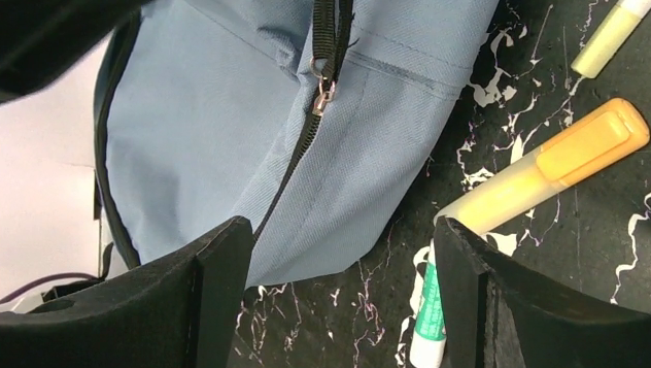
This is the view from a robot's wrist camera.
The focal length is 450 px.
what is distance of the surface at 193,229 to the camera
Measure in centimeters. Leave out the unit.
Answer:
33.2
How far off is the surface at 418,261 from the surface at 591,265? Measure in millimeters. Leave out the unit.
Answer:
105
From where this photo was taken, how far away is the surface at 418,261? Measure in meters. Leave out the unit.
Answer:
0.284
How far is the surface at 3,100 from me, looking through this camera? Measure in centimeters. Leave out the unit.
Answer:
16.7
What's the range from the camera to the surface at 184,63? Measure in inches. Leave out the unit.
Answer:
13.7
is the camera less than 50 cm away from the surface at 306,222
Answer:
yes
